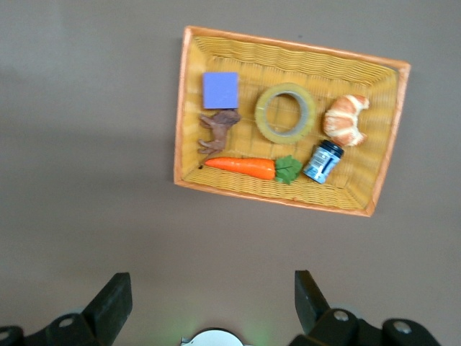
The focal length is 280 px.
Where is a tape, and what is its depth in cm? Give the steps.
Pixel: (292, 89)
Opposite edges: (255, 113), (315, 113)
Size in the image = 315 - 255 = 60 px
Actual size ≈ 11.0 cm
Depth = focal length · actual size / size in the image = 280 · 11.0 / 60 = 51.3 cm
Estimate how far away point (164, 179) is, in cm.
59.4
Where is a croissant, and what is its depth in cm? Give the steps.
Pixel: (341, 117)
Opposite edges: (343, 146), (347, 95)
Size in the image = √((347 - 343)² + (146 - 95)²) = 51 px
Actual size ≈ 9.5 cm
Depth = focal length · actual size / size in the image = 280 · 9.5 / 51 = 52.2 cm
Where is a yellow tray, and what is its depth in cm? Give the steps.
Pixel: (332, 73)
Opposite edges: (178, 105), (394, 140)
Size in the image = √((394 - 178)² + (140 - 105)²) = 219 px
Actual size ≈ 39.7 cm
Depth = focal length · actual size / size in the image = 280 · 39.7 / 219 = 50.8 cm
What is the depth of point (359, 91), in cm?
54.2
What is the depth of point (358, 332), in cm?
9.7
